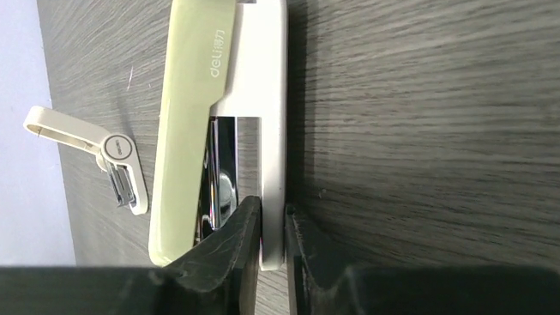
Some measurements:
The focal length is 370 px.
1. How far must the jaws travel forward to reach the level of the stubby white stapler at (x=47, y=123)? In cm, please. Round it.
~12 centimetres
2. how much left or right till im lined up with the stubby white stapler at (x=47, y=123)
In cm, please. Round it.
Left 17 centimetres
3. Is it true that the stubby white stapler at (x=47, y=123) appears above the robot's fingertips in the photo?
Yes
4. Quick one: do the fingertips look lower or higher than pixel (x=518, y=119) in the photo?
Lower
